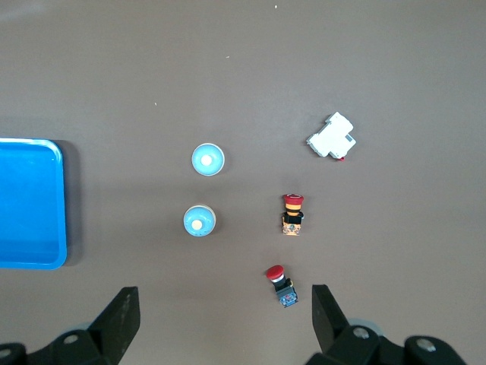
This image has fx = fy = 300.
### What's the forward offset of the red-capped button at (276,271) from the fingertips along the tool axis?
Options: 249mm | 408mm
408mm

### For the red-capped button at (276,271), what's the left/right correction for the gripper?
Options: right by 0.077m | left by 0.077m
right by 0.077m

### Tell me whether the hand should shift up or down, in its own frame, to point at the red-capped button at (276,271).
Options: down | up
down

